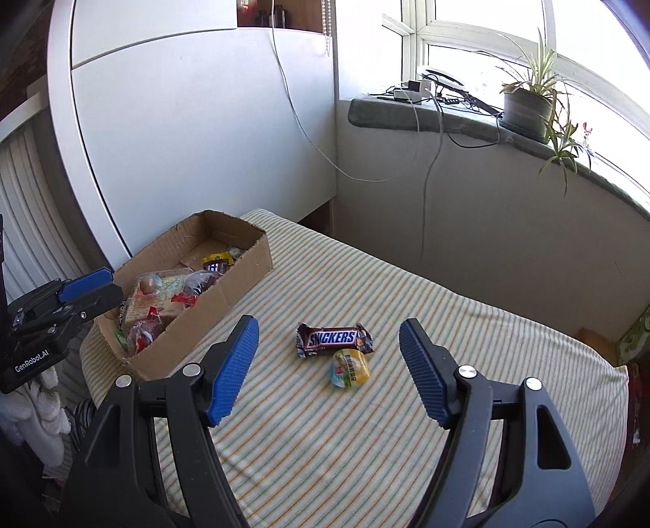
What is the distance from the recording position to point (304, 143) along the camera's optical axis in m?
0.594

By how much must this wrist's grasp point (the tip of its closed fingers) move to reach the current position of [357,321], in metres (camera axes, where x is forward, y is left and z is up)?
(0.163, -0.036, -0.042)

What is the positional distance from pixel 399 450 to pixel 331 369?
11.0cm

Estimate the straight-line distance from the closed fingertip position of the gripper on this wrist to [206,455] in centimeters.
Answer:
9.5

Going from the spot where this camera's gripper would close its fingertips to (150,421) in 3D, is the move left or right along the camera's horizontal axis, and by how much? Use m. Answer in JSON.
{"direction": "left", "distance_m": 0.061}

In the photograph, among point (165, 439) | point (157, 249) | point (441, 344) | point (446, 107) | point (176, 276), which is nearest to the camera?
point (165, 439)

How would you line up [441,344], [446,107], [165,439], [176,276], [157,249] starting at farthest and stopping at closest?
[446,107] > [157,249] > [176,276] > [441,344] > [165,439]

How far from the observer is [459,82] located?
82.1cm

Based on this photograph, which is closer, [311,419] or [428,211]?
[311,419]

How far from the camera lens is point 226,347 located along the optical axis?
0.278ft

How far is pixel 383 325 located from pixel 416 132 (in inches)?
18.92

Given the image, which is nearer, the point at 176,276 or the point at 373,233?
the point at 176,276

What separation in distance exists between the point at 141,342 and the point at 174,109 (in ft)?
1.146

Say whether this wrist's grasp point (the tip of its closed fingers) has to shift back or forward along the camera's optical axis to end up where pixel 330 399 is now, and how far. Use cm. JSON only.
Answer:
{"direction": "forward", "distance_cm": 9.2}

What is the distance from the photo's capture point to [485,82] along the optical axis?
0.811m

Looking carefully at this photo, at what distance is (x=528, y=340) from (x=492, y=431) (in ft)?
0.450

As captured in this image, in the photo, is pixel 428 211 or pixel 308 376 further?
pixel 428 211

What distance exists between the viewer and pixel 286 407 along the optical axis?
21.4 cm

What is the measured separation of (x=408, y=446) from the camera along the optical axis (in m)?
0.176

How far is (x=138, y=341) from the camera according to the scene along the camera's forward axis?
198 mm

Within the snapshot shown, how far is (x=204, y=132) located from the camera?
1.209 ft

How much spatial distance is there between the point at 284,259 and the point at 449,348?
26.8 centimetres

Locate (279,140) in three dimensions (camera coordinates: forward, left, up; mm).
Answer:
(524, 109, 265)

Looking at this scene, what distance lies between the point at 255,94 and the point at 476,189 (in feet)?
1.759

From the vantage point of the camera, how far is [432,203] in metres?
0.604

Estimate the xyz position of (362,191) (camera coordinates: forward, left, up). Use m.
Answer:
(0.729, -0.107, 0.193)

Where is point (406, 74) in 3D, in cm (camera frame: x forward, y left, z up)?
(96.9, -40.0, 91.7)
